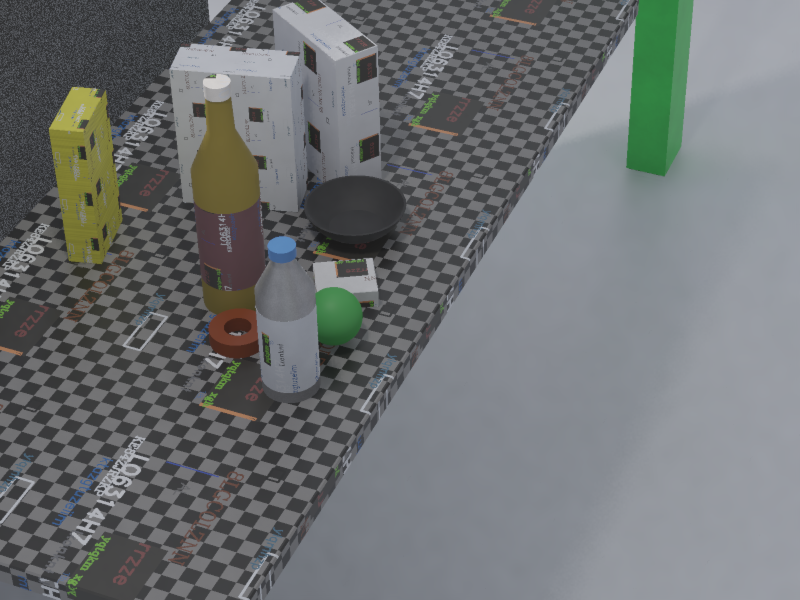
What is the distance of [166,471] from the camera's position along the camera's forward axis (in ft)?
7.012

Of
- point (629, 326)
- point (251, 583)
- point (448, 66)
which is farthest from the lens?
point (629, 326)

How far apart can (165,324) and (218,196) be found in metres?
0.190

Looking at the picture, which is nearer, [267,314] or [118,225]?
[267,314]

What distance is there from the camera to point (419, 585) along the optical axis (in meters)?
2.924

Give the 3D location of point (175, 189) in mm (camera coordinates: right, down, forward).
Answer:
(-285, -140, 2540)

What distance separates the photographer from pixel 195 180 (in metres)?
2.234

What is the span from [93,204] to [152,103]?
0.365 m

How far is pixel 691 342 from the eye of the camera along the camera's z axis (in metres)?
3.341

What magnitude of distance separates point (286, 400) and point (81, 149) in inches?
15.26

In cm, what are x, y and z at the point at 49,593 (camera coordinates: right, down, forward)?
(-35.6, 29.8, 203.3)

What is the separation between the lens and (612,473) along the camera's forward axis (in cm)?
310.0

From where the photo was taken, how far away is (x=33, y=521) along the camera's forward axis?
81.98 inches

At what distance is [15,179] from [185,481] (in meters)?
0.823

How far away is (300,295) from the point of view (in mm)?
2137

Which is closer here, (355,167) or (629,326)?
(355,167)

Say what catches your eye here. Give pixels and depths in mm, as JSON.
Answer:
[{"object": "box", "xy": [255, 111], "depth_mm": 2411}, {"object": "ball", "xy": [337, 315], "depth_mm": 2251}]

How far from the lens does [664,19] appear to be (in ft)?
11.511
